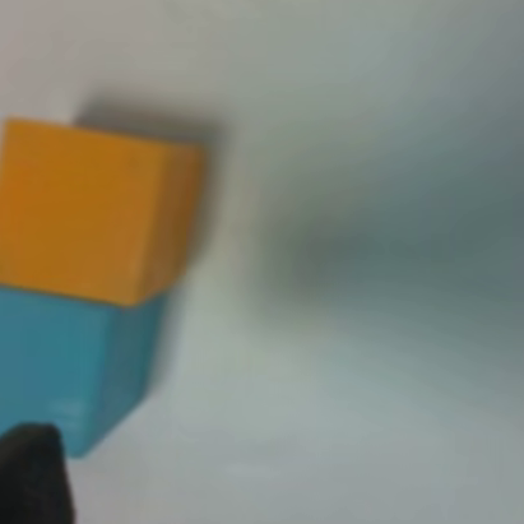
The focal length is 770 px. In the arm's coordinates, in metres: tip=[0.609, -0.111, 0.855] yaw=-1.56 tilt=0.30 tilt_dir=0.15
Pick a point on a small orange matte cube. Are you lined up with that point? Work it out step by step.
Small orange matte cube: at (92, 213)
Going straight down, the gripper lands at: (377, 336)
Error right in the picture ≈ -0.070 m
Error up in the picture ≈ 0.036 m
Picture right, in the arm's axes = (cos(yaw), sin(yaw)) = (cos(-1.56), sin(-1.56)) = (0.011, -1.000)
Picture up, in the arm's axes = (-sin(yaw), cos(yaw)) = (1.000, 0.011)
Move = error right × picture right + error up × picture up = -0.070 × (0.011, -1.000) + 0.036 × (1.000, 0.011) = (0.035, 0.070) m
New position = tip + move = (0.609, -0.111) + (0.035, 0.070) = (0.644, -0.041) m
Length of the move = √(0.035² + 0.070²) = 0.078 m
Lined up (within 0.02 m)? 0.078 ≥ 0.02, so no
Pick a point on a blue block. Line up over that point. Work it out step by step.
Blue block: at (38, 357)
Going straight down, the gripper lands at: (377, 336)
Error right in the picture ≈ -0.083 m
Error up in the picture ≈ 0.001 m
Picture right, in the arm's axes = (cos(yaw), sin(yaw)) = (cos(-1.56), sin(-1.56)) = (0.011, -1.000)
Picture up, in the arm's axes = (-sin(yaw), cos(yaw)) = (1.000, 0.011)
Move = error right × picture right + error up × picture up = -0.083 × (0.011, -1.000) + 0.001 × (1.000, 0.011) = (0.000, 0.083) m
New position = tip + move = (0.609, -0.111) + (0.000, 0.083) = (0.609, -0.028) m
Length of the move = √(0.000² + 0.083²) = 0.083 m
Lined up before moving (within 0.02 m)? 0.083 ≥ 0.02, so no
